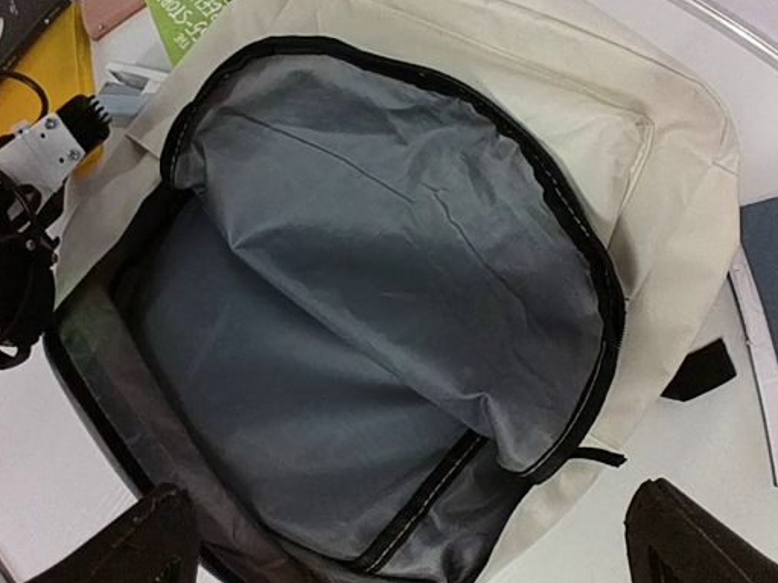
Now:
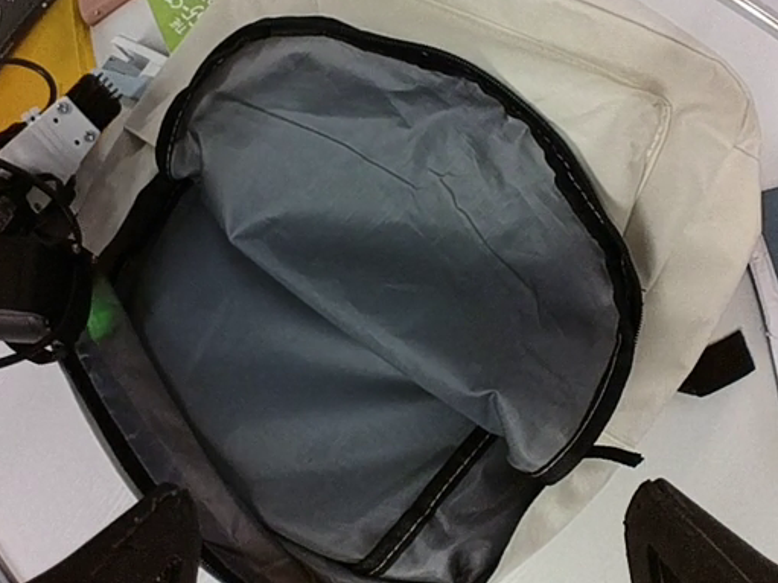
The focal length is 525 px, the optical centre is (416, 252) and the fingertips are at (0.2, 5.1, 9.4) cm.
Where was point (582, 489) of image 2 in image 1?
[569, 489]
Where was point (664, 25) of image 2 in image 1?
[648, 48]
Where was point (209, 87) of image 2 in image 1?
[214, 101]
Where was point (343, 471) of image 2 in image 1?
[340, 472]
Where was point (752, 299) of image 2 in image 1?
[733, 308]
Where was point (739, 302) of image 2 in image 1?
[719, 311]
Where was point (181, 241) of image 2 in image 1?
[184, 250]
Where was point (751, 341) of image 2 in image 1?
[732, 349]
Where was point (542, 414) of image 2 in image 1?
[530, 417]
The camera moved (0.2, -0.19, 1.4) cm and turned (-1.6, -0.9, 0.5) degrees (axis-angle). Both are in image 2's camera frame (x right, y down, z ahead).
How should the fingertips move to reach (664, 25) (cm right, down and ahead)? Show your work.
In image 1: (648, 48)
Lens distortion: too large to triangulate
Estimated depth ~ 23.0 cm
Right of the camera ~ 12.6 cm
Down from the camera ~ -11.6 cm
From the fingertips = (right, down, depth) - fingertips = (12.6, -11.6, 23.0) - (0.2, 5.1, 9.4) = (12.4, -16.7, 13.6) cm
Would the fingertips close on that exact spot? no
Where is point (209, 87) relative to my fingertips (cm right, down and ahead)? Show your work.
In image 1: (214, 101)
Lens distortion: too large to triangulate
Estimated depth ~ 27.5 cm
Right of the camera ~ -11.9 cm
Down from the camera ~ -9.4 cm
From the fingertips = (right, down, depth) - fingertips = (-11.9, -9.4, 27.5) - (0.2, 5.1, 9.4) = (-12.1, -14.5, 18.1) cm
Would the fingertips close on that exact spot? no
